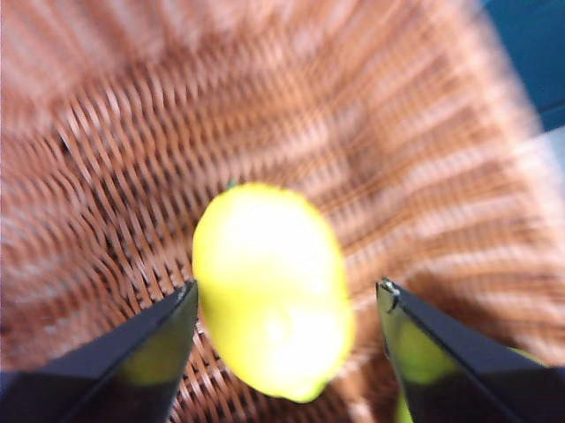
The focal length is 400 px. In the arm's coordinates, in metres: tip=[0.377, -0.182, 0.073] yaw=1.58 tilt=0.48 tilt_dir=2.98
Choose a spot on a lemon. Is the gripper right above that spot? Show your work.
Lemon: pixel (272, 285)
Spot straight below the gripper: (288, 292)
Offset right in the image ≈ -0.006 m
Offset up in the image ≈ 0.003 m
Image right, in the arm's axes = (cos(yaw), sin(yaw)) = (cos(1.58), sin(1.58)) = (-0.009, 1.000)
Image up, in the arm's axes = (-sin(yaw), cos(yaw)) = (-1.000, -0.009)
Move = offset right * image right + offset up * image up = -0.006 * (-0.009, 1.000) + 0.003 * (-1.000, -0.009) = (-0.003, -0.006) m
Goal = tip + move = (0.377, -0.182) + (-0.003, -0.006) = (0.374, -0.188) m
Length of the move = sqrt((-0.003)^2 + (-0.006)^2) = 0.007 m
Lined up (within 0.02 m)? 0.007 < 0.02, so yes
